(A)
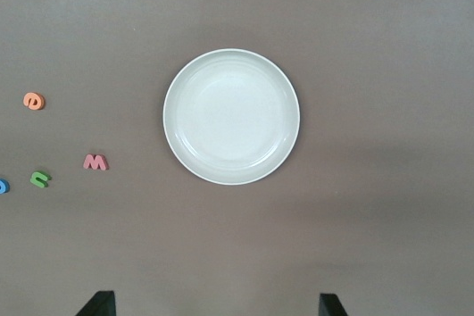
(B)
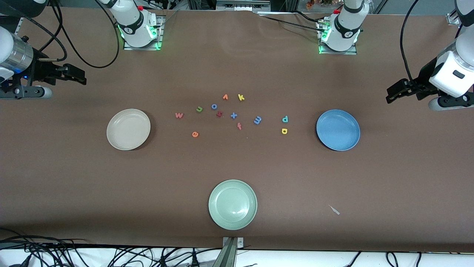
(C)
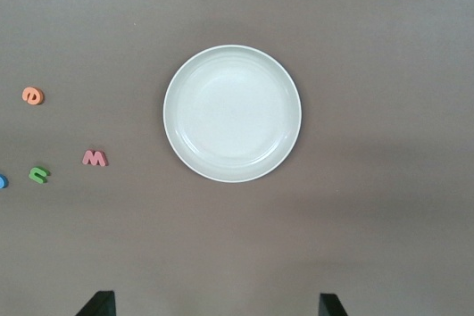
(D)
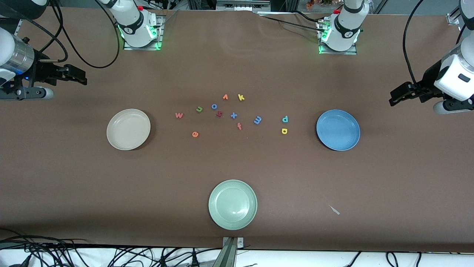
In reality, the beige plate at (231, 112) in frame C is 7.8 inches wide.
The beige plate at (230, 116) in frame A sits 20.5 inches from the camera.
